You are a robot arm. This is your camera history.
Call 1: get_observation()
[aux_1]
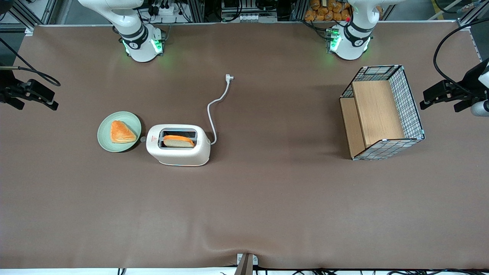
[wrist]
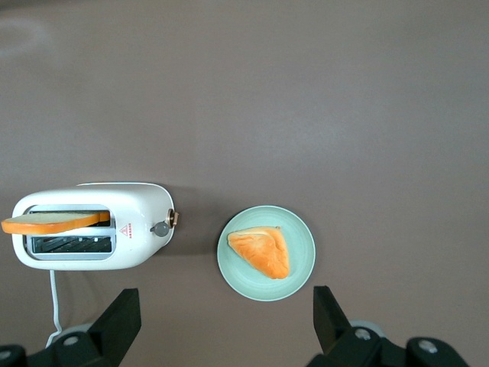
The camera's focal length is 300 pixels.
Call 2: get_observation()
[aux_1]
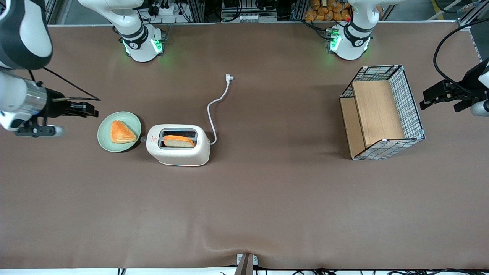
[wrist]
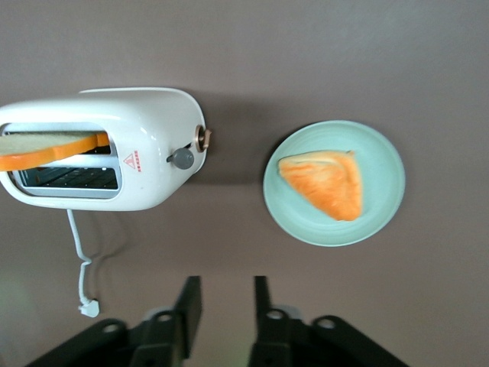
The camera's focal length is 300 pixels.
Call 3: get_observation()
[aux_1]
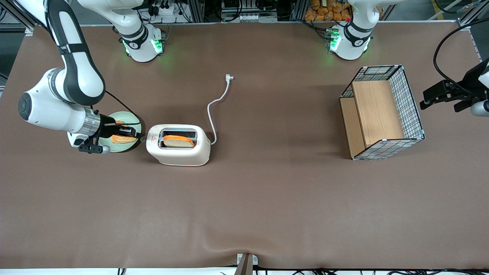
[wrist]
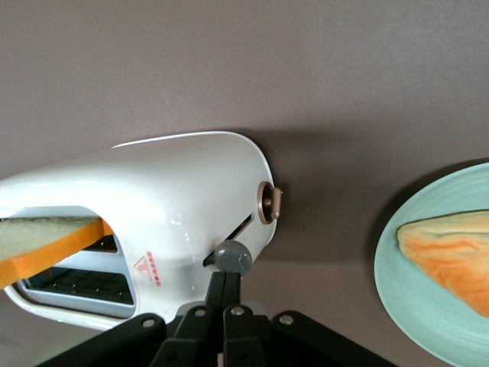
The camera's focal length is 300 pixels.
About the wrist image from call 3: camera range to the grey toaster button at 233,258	17.4 cm
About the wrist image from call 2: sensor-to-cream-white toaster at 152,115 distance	32.0 cm
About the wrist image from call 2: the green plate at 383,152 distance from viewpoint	42.1 cm
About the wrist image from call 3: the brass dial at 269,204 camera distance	27.3 cm
